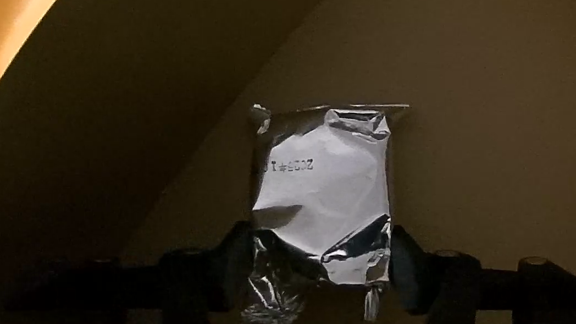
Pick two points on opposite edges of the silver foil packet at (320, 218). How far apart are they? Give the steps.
Actual span ~ 4.7 cm
Endpoints: (252, 216), (391, 222)
Apparent span = sqrt((391 - 252)**2 + (222 - 216)**2) = 139 px
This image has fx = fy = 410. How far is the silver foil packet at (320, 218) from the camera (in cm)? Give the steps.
Distance from the camera = focal length * actual span / apparent span = 410 * 4.7 / 139 = 13.9 cm
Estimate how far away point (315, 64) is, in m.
0.20
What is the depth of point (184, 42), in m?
0.15
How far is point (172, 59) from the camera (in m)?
0.15
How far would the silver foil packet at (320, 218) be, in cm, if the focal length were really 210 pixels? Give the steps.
Distance from the camera = focal length * actual span / apparent span = 210 * 4.7 / 139 = 7.1 cm
